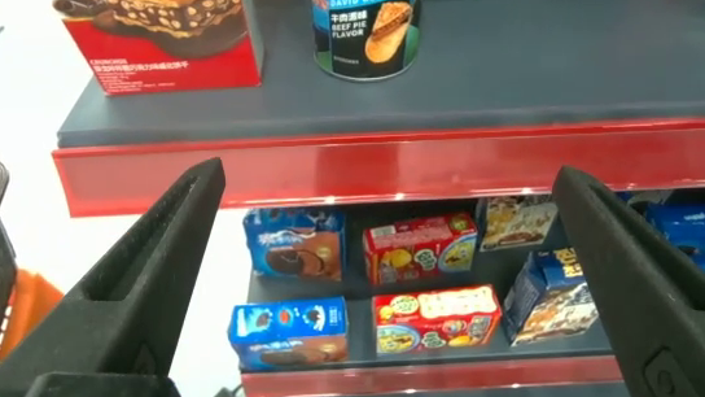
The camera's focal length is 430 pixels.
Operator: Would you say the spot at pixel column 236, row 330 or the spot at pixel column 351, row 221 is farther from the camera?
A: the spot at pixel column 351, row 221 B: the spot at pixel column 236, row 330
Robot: A
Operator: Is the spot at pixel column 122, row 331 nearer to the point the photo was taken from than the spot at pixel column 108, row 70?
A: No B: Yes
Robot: B
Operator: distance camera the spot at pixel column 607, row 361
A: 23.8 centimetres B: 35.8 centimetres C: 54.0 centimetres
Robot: C
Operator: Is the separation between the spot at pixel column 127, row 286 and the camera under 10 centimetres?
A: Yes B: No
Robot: A
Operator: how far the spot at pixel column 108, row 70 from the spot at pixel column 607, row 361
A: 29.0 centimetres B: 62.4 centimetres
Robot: B
